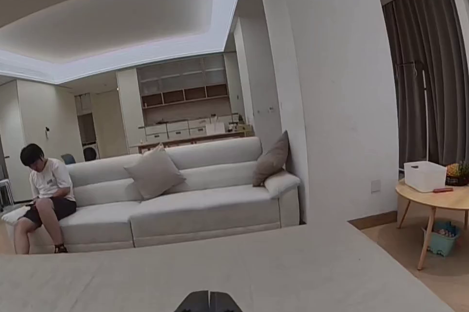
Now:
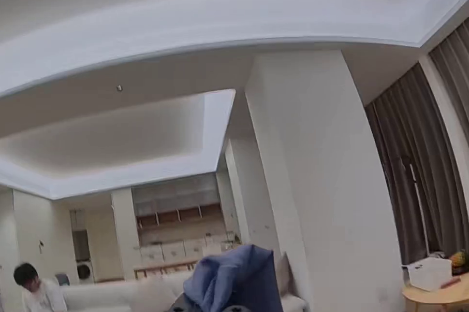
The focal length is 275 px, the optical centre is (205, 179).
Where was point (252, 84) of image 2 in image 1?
out of view
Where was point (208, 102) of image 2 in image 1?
out of view
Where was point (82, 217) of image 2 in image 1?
[87, 100]
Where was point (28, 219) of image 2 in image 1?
[33, 107]
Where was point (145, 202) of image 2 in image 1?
[150, 81]
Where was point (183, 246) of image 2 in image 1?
[188, 126]
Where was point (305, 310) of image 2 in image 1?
[299, 188]
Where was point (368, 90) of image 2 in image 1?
out of view
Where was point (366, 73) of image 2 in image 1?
out of view
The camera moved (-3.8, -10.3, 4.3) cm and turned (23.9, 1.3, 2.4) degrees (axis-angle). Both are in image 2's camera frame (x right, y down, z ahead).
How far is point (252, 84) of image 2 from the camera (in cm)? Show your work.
In image 1: out of view, so can't triangulate
Depth by eye ≈ 234.4 cm
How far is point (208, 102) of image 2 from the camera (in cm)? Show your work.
In image 1: out of view, so can't triangulate
Depth by eye ≈ 346.5 cm
